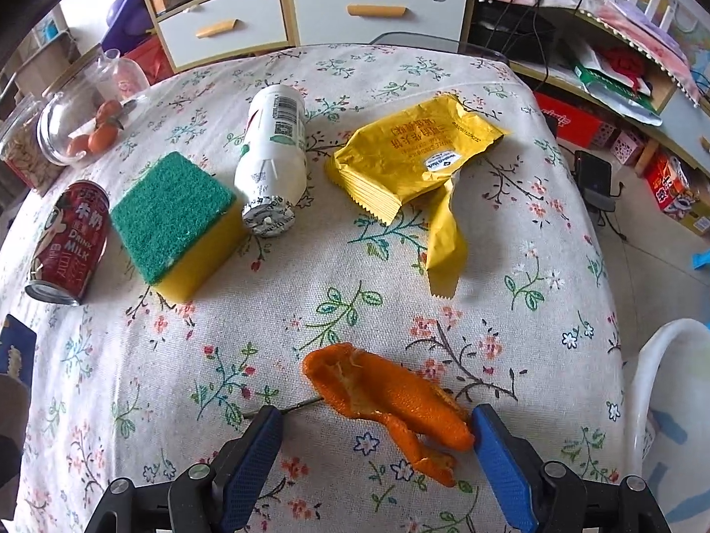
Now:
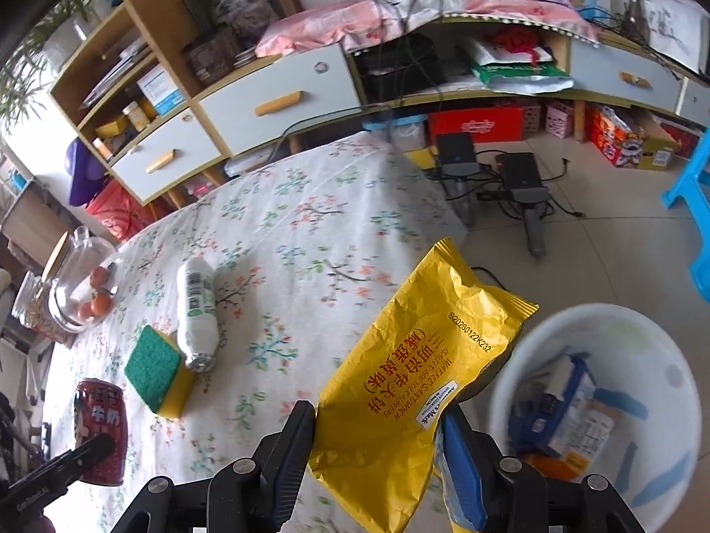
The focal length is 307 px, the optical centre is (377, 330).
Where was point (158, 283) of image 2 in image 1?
[196, 119]
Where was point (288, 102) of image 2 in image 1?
[389, 12]
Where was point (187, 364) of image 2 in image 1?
[246, 209]
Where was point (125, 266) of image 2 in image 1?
[150, 102]
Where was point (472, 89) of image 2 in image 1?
[570, 83]
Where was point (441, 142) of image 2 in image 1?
hidden
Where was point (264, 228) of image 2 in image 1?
[385, 94]
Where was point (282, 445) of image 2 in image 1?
on the gripper
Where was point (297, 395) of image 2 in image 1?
[443, 311]
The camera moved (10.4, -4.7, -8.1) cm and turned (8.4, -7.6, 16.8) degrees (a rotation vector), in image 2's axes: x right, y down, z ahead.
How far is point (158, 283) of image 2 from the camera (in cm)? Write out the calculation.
Same point in image 1: (196, 119)
Lens distortion: too large to triangulate
Depth by eye ≈ 31.6 cm
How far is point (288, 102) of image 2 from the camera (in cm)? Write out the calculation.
Same point in image 1: (389, 12)
Lens distortion: too large to triangulate
Depth by eye ≈ 54.1 cm
